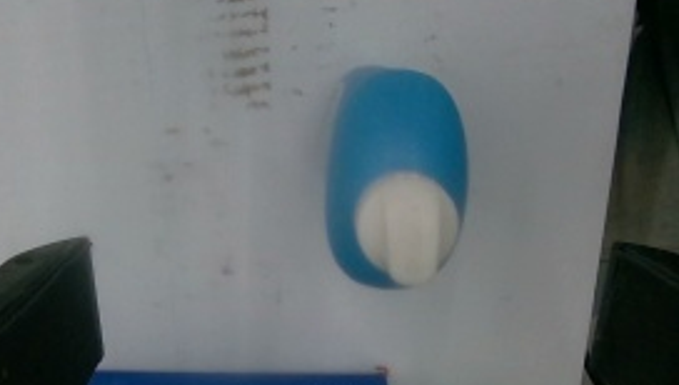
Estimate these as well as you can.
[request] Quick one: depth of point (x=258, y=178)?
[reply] 362 mm
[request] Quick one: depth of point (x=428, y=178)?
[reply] 181 mm
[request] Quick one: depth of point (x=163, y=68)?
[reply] 344 mm
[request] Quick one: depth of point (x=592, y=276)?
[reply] 389 mm
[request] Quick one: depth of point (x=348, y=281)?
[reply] 381 mm
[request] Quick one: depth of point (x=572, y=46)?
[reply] 354 mm
